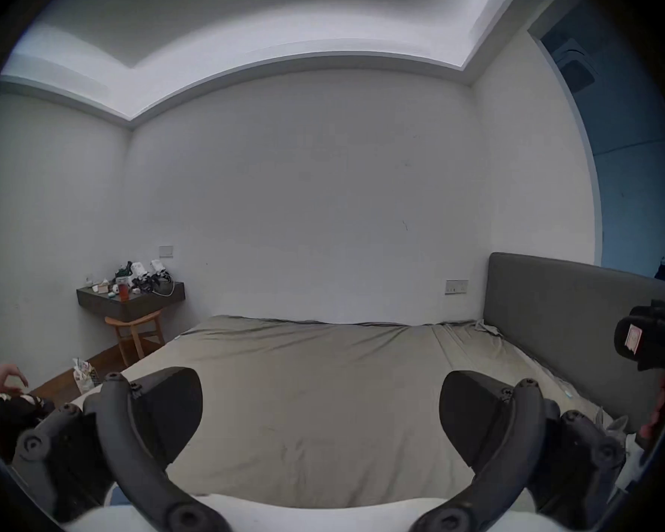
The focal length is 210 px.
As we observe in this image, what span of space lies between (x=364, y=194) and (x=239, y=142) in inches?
37.42

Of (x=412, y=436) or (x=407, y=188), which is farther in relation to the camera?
(x=407, y=188)

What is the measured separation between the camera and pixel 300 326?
1.30 m

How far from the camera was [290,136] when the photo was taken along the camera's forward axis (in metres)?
1.23

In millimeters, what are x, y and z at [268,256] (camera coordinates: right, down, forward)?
(-416, -63, 1340)

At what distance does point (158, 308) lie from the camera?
1.11 meters

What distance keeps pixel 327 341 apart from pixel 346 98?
1569mm

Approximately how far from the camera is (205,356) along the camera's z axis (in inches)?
33.72

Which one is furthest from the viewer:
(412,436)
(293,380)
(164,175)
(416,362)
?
(164,175)

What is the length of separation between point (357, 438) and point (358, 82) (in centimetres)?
192.9

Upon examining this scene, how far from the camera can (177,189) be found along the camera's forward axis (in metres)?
1.31

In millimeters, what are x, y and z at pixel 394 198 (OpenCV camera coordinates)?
(390, -420, 1252)

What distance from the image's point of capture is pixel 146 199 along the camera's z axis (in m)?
1.33

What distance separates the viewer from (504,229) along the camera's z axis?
1117 millimetres

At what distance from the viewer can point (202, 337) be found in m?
1.05

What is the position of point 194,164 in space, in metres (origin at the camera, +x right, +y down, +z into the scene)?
(-1.037, -0.776, 1.279)

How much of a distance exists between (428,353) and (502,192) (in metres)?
1.16

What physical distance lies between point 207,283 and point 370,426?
1.40 meters

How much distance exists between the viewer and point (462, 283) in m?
1.29

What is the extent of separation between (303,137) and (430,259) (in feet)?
3.76

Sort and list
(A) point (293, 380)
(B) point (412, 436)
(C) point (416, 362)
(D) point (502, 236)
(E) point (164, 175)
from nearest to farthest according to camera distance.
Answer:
(B) point (412, 436) → (A) point (293, 380) → (C) point (416, 362) → (D) point (502, 236) → (E) point (164, 175)

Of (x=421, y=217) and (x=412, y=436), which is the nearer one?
(x=412, y=436)

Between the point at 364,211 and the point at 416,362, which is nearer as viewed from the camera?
the point at 416,362
